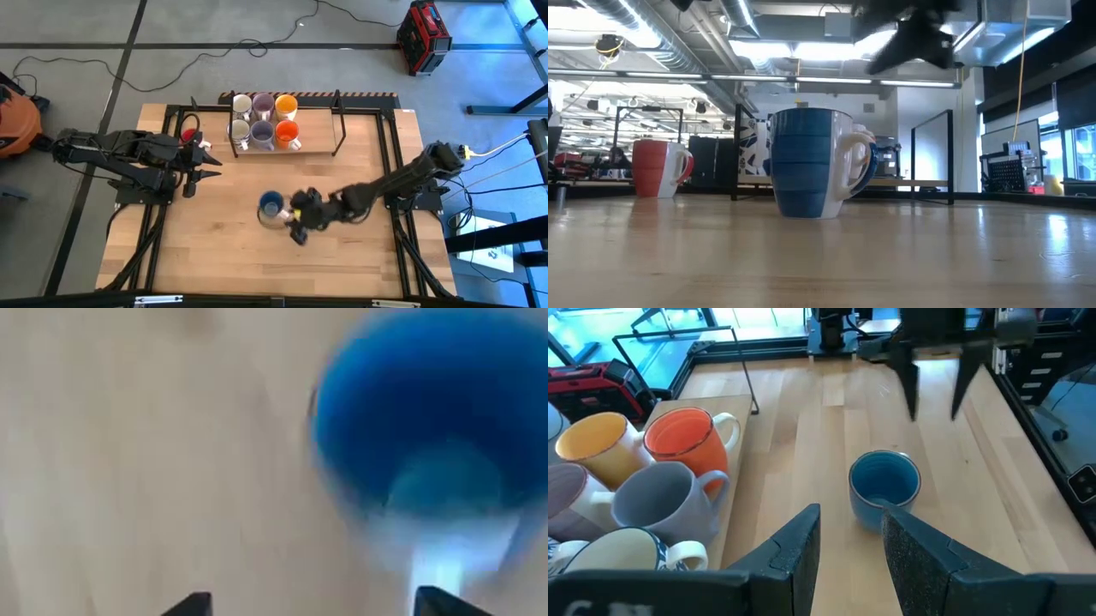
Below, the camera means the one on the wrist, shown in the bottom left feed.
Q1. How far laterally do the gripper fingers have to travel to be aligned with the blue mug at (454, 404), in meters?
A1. 0.062m to the right

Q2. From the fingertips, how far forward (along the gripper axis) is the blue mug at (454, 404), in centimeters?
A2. 11.0cm

